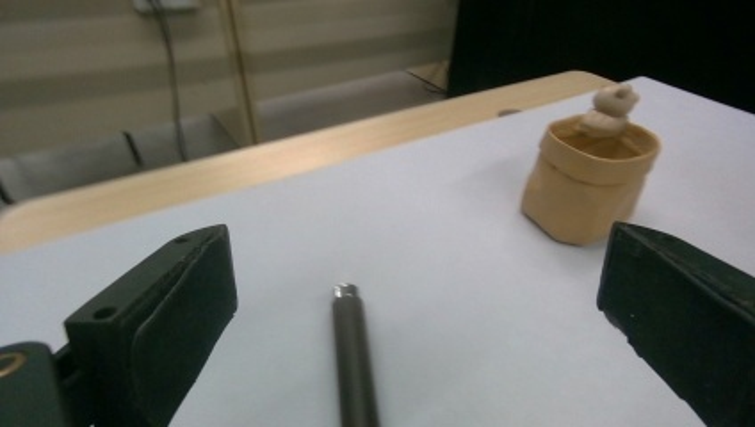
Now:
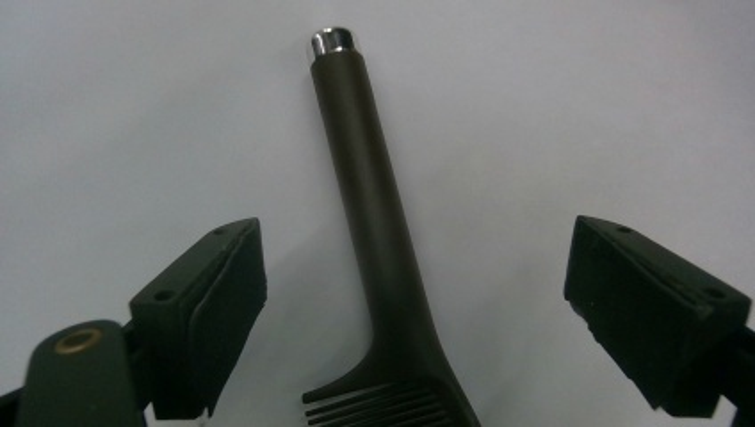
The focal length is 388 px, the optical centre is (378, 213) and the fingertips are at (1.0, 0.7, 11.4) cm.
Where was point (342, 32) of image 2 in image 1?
[352, 287]
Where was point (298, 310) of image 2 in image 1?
out of view
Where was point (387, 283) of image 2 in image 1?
out of view
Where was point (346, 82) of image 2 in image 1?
[349, 314]
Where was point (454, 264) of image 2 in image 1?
out of view
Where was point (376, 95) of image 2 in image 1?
[370, 324]
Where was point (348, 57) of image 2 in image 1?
[353, 300]
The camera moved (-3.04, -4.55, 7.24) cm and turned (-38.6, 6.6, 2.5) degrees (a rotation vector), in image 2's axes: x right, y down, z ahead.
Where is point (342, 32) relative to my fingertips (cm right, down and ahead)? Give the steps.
In image 1: (352, 287)
Lens distortion: small
Corrected for the turn = (352, 287) rotated by (38.6, -6.6, -2.5) degrees = (297, 10)
Shift in x = 297 - 342 = -45 px
Pixels from centre = 297 - 378 = -81 px
Depth = (focal length * move right - pixels from centre * move ahead) / shift = (388 * (-3.04) - (-81) * 7.24) / (-45) = (-1179.52 - (-586.44)) / (-45) = -593.08 / (-45) = 13.2 cm
Right of the camera = (x - centre x) * depth / focal length = (342 - 378) * 13.2 / 388 = -1.2 cm
Down from the camera = (y - centre y) * depth / focal length = (32 - 213) * 13.2 / 388 = -6.2 cm
Offset = (right, down, depth) - fingertips = (-1.2, -6.2, 13.2) - (1.0, 0.7, 11.4) = (-2.2, -6.9, 1.8) cm
Is that point where the fingertips would close? no
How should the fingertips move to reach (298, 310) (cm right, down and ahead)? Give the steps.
In image 1: out of view, so can't triangulate
Depth by eye ~ 13.1 cm
Right of the camera = (x - centre x) * depth / focal length = (298 - 378) * 13.1 / 388 = -2.7 cm
Down from the camera = (y - centre y) * depth / focal length = (310 - 213) * 13.1 / 388 = 3.3 cm
Offset = (right, down, depth) - fingertips = (-2.7, 3.3, 13.1) - (1.0, 0.7, 11.4) = (-3.7, 2.6, 1.7) cm
Is that point where the fingertips would close? no
